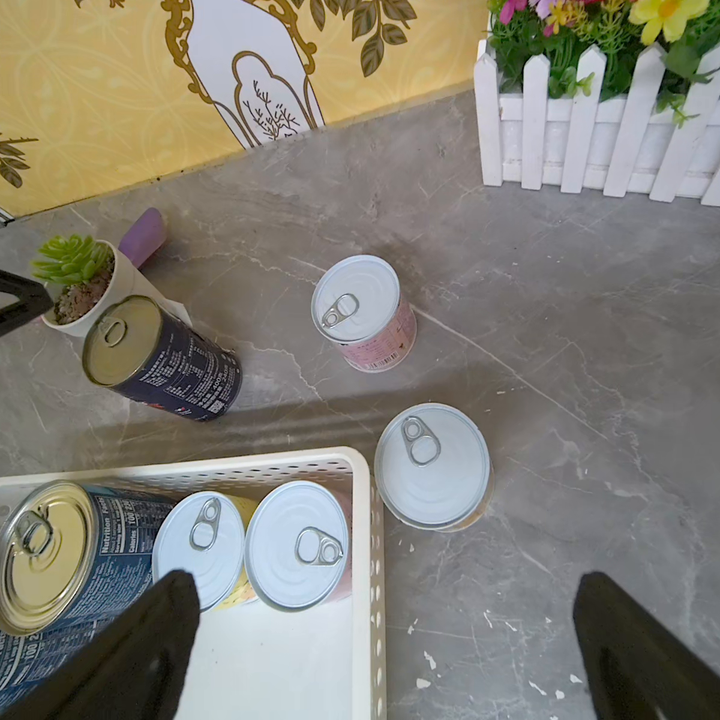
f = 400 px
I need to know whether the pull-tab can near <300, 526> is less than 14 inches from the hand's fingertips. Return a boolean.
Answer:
True
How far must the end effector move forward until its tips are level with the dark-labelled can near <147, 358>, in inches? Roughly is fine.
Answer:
8 inches
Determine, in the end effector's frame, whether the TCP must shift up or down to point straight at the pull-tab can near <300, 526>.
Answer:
Down
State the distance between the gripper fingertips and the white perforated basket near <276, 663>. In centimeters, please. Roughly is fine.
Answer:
27 centimeters
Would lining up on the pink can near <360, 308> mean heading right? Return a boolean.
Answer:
False
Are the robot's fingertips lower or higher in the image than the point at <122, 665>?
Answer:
Higher
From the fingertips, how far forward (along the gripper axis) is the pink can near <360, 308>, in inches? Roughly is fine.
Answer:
10 inches
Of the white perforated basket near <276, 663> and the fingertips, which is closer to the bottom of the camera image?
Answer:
The white perforated basket near <276, 663>
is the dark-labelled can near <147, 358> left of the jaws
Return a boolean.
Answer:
True
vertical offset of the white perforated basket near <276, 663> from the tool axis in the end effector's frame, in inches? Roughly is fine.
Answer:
9 inches down
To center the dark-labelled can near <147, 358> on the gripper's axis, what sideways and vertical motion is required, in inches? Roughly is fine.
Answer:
7 inches left, 2 inches down
